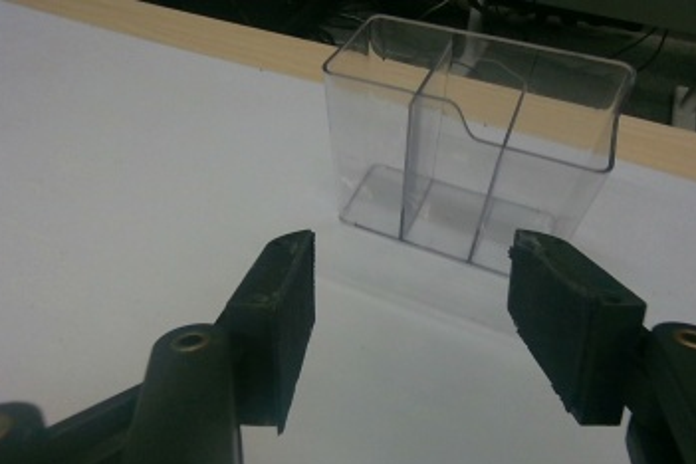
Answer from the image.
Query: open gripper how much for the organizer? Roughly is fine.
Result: Best guess: 12 centimeters.
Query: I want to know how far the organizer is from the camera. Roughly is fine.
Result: Maybe 20 centimeters.
